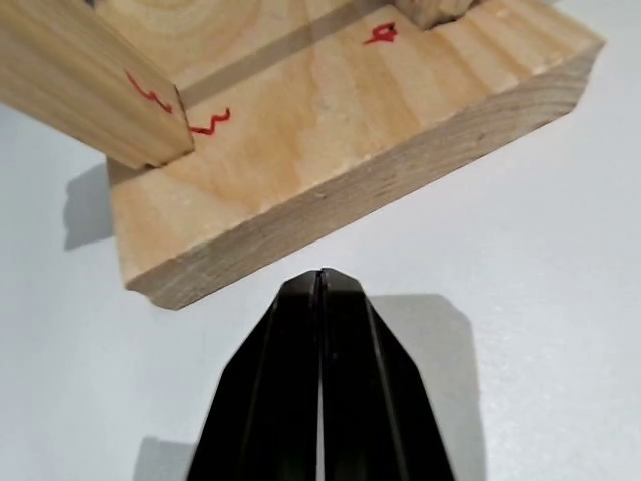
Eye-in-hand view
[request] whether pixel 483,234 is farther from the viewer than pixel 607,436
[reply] yes
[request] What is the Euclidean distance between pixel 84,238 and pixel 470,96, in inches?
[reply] roughly 7.4 inches
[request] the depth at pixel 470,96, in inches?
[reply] 4.0 inches.
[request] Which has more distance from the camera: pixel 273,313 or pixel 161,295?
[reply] Farther: pixel 161,295
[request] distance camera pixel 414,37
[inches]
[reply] I'd say 4.6 inches.
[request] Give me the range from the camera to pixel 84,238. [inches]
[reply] Maybe 6.3 inches.
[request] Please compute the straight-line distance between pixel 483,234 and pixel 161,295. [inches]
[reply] Estimated: 5.0 inches.
